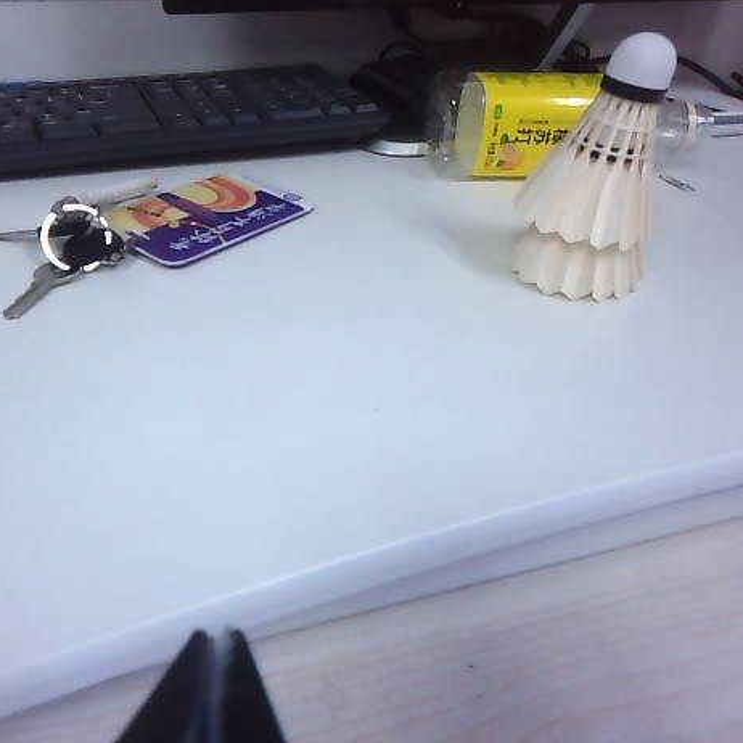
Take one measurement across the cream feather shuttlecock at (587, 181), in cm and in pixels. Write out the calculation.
Actual size ≈ 10.0 cm
Edges: (569, 296), (607, 66)
Apparent size = √((607 - 569)² + (296 - 66)²) = 233 px
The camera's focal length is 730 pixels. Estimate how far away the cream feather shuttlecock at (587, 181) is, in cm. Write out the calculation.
Depth = focal length · actual size / apparent size = 730 · 10.0 / 233 = 31.3 cm
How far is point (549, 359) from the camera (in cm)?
30.7
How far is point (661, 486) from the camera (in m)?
0.255
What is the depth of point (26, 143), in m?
0.426
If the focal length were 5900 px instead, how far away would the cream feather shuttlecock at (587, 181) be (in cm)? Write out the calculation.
Depth = focal length · actual size / apparent size = 5900 · 10.0 / 233 = 253.2 cm
